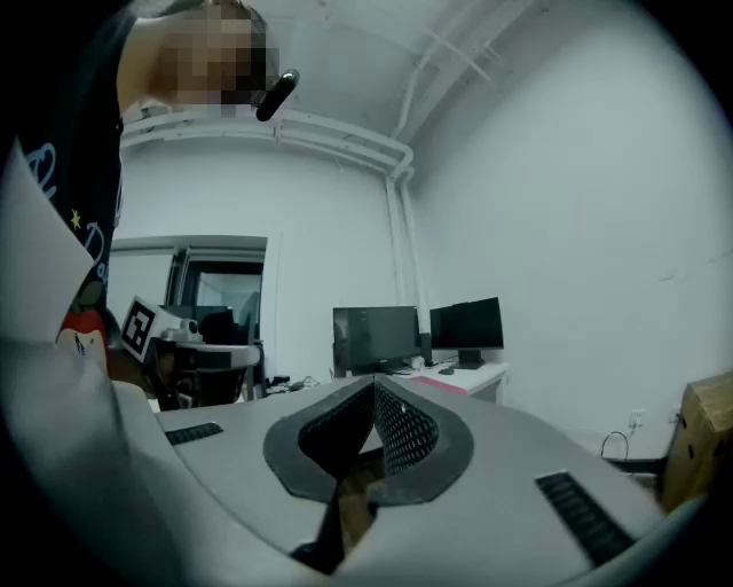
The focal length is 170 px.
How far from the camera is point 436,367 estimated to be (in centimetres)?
115.9

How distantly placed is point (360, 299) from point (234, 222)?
3.859 feet

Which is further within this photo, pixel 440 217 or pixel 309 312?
pixel 440 217

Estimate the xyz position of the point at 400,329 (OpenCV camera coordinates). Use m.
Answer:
(0.188, 0.263, 1.177)

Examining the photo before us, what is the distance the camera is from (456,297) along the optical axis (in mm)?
1414

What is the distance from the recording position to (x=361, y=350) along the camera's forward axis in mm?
1048

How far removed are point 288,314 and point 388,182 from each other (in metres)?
1.713

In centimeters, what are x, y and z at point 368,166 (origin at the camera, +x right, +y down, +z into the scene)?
(-5.9, -148.5, 179.5)

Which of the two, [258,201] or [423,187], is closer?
[258,201]

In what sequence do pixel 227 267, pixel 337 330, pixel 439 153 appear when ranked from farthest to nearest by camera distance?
pixel 439 153 > pixel 227 267 > pixel 337 330

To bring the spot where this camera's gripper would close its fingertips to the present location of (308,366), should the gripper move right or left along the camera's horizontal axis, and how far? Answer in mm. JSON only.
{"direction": "left", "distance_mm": 434}

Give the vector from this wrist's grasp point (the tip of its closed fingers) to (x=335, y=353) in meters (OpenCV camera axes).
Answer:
(-0.220, 0.316, 0.879)

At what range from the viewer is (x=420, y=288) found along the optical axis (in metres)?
1.556

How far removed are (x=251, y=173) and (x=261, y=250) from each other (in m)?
0.758

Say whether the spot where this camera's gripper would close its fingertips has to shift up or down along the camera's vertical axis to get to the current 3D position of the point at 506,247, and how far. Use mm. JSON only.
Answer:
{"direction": "up", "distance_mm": 371}

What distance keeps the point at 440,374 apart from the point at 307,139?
87.97 inches

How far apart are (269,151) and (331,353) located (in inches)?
80.28

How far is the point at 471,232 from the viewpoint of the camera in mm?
1300

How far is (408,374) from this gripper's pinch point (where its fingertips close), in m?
1.117

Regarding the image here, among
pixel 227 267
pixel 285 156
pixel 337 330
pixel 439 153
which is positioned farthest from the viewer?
pixel 439 153

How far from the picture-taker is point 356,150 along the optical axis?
4.789 ft

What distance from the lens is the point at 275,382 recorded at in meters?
0.852

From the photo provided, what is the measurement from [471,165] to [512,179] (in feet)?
1.526

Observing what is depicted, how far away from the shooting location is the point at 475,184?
1.227 meters

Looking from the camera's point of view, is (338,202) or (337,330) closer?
(337,330)

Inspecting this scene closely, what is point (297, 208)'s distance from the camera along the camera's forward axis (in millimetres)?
1328

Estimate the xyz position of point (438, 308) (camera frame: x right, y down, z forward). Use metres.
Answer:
(0.508, 0.134, 1.304)
